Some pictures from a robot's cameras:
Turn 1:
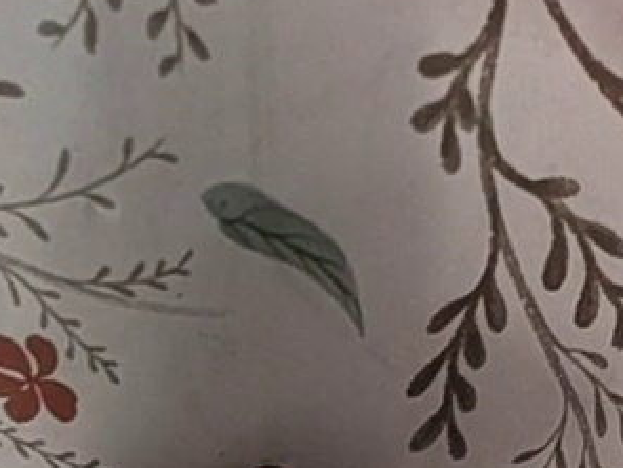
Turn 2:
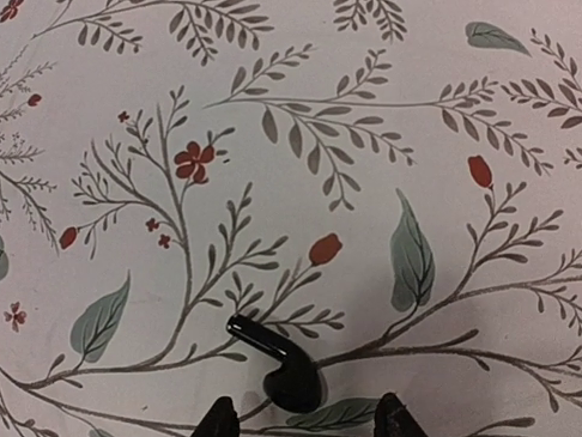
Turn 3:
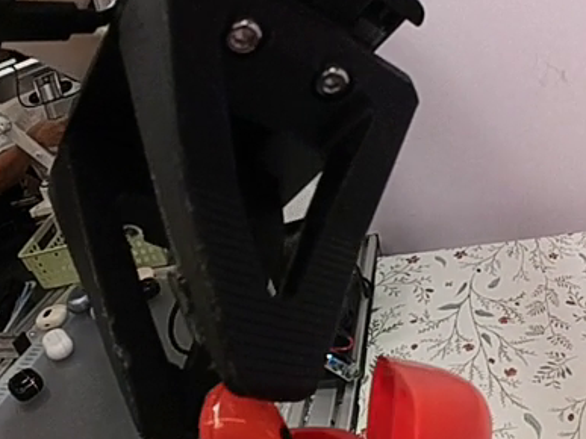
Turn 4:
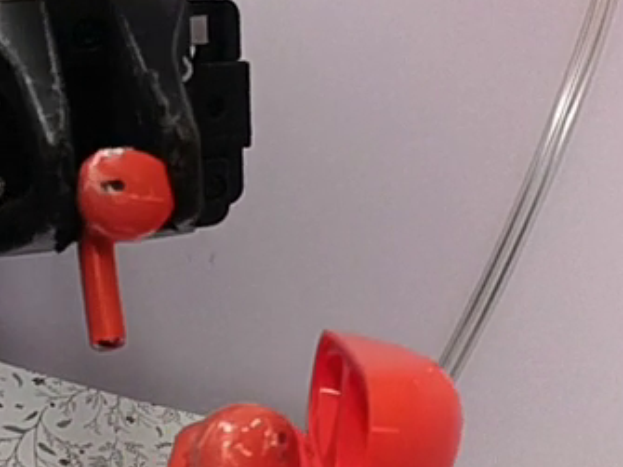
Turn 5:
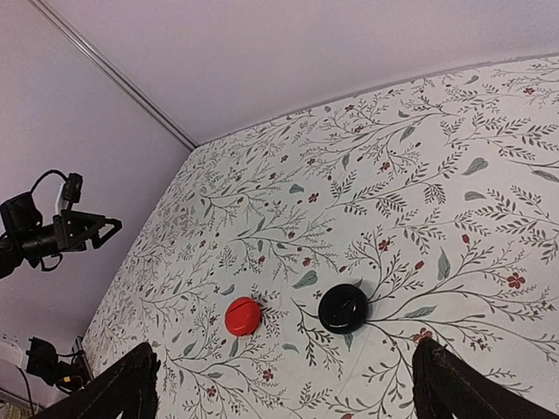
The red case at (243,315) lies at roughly 13.1 inches from the camera.
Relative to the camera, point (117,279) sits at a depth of 28.7 inches.
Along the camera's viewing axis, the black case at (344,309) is 10.2 inches out.
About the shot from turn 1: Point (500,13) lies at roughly 2.9 inches from the camera.
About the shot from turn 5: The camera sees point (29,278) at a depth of 24.7 inches.
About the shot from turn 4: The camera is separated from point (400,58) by 33.1 inches.
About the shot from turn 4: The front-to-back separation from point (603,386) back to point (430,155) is 5.9 inches.
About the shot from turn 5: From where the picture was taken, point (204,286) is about 17.6 inches away.
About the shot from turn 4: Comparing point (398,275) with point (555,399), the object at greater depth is point (398,275).
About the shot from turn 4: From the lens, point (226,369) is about 35.4 inches away.
